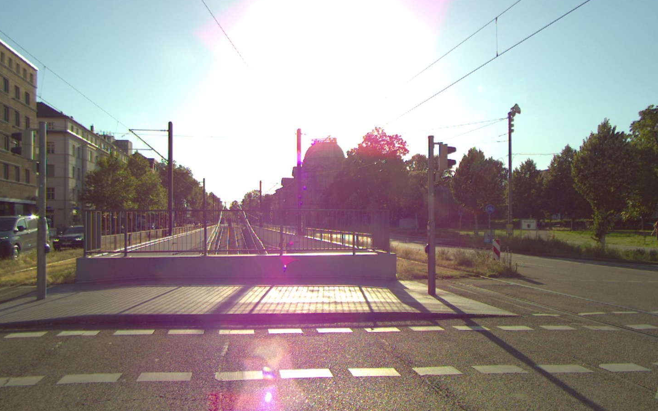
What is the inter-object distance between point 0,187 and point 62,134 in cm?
2191

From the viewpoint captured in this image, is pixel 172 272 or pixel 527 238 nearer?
pixel 172 272

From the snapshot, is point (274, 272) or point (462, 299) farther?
point (274, 272)

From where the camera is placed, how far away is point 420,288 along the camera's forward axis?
9886 mm

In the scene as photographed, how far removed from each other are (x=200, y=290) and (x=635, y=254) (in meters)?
22.3

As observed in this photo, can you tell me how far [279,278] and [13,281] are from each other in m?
6.60

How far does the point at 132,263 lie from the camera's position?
1087 centimetres

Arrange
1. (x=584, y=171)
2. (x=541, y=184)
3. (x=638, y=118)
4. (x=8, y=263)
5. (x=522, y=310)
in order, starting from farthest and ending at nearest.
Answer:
(x=541, y=184) → (x=638, y=118) → (x=584, y=171) → (x=8, y=263) → (x=522, y=310)

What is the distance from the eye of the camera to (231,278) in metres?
10.3

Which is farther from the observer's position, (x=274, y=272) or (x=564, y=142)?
(x=564, y=142)

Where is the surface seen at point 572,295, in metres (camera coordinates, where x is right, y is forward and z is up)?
(5.01, 9.65, -1.80)

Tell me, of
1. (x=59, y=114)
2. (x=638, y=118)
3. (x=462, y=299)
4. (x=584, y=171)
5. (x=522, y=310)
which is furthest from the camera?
(x=59, y=114)

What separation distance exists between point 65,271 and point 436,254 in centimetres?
1318

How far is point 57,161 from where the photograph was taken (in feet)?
219

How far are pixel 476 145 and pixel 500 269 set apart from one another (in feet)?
95.2

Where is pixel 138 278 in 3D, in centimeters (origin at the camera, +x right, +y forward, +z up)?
(-434, 987, -158)

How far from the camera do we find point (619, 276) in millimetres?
13565

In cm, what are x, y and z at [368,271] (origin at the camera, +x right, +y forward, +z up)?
(103, 1222, -171)

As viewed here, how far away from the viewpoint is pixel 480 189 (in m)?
39.7

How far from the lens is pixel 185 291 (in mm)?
8255

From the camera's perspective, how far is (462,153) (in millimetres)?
41162

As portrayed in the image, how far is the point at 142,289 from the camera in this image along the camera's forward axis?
27.3 feet

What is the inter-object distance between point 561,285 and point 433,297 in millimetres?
4232
